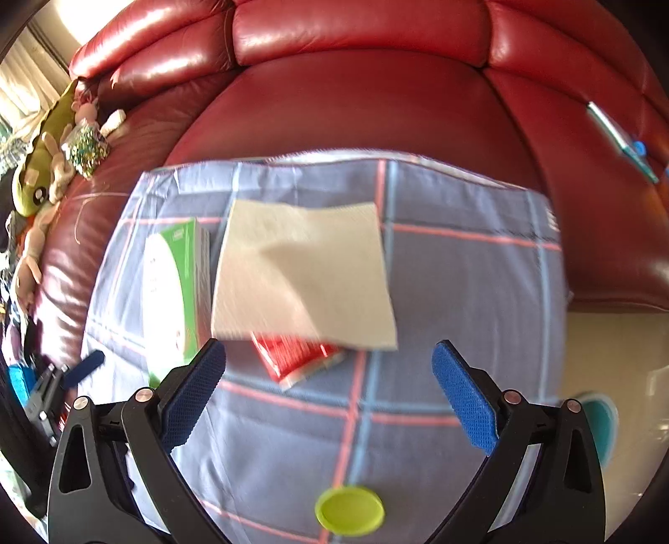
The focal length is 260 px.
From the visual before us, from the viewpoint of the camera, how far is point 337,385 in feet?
0.627

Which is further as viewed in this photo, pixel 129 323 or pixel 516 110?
pixel 516 110

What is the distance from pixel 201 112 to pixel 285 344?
24.01 inches

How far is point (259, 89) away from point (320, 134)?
0.254 meters

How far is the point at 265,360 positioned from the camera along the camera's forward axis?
15.6 cm

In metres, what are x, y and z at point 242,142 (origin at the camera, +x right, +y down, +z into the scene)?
(-0.137, -0.212, 0.365)

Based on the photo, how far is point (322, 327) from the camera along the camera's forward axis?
0.516 ft

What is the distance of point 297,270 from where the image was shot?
0.175 m

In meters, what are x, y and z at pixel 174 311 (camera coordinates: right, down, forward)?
(-0.136, 0.035, 0.200)

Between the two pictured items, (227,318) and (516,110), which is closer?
(227,318)

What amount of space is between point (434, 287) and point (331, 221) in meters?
0.108

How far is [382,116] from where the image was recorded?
0.352 meters

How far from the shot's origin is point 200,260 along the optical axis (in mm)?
227

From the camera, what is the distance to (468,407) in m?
0.071

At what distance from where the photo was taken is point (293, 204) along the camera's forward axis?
24.9cm

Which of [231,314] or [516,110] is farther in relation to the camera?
[516,110]

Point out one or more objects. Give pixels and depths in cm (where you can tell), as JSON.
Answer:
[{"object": "carton", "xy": [175, 289], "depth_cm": 20.7}, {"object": "napkin", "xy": [305, 272], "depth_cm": 17.6}, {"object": "bin", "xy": [602, 423]}, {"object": "can", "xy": [298, 360], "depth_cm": 15.1}, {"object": "lime green lid", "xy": [351, 515]}]

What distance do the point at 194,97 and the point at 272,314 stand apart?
0.687 meters
